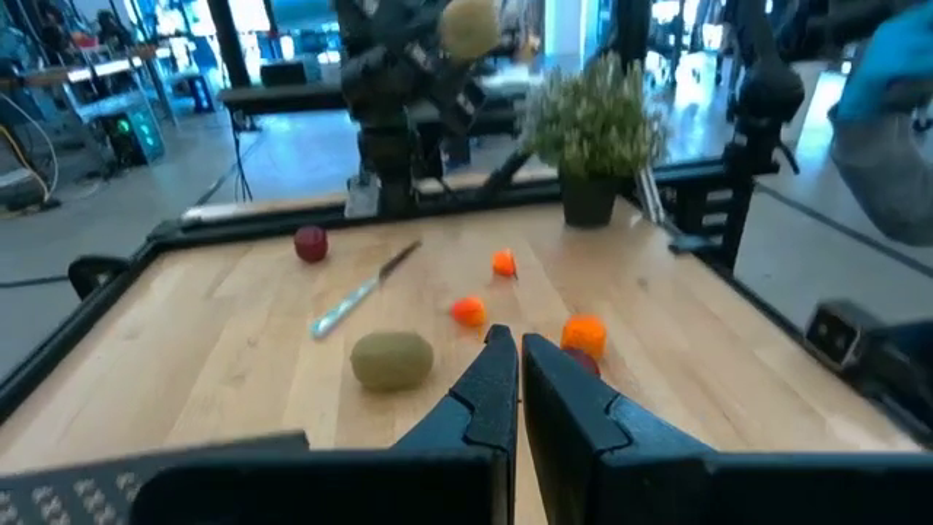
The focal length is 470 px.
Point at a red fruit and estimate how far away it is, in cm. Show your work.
Pixel: (309, 235)
Edge pixels: (311, 226), (311, 263)
Apparent span = 263 − 226 = 37 px
Actual span ≈ 4.9 cm
Distance = focal length × actual span ÷ apparent span = 470 × 4.9 ÷ 37 = 62.2 cm
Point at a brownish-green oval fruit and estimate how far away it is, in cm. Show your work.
Pixel: (394, 355)
Edge pixels: (352, 361), (432, 361)
Apparent span = 432 − 352 = 80 px
Actual span ≈ 6.8 cm
Distance = focal length × actual span ÷ apparent span = 470 × 6.8 ÷ 80 = 40.0 cm
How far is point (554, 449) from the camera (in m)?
0.079
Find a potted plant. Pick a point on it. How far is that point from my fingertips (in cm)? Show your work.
Where the fingertips would meet: at (514, 350), depth ≈ 11.0 cm
Potted plant: at (594, 131), depth ≈ 55.2 cm
Ahead = object depth − fingertip depth = 55.2 − 11.0 = 44.2 cm
Right of the fingertips ≈ 13.5 cm
Down from the fingertips ≈ -17.8 cm
Distance = √(ahead² + right² + down²) = √(44.2² + 13.5² + (-17.8)²) = 49.5 cm
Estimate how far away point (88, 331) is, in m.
0.526
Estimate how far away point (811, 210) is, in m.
2.508
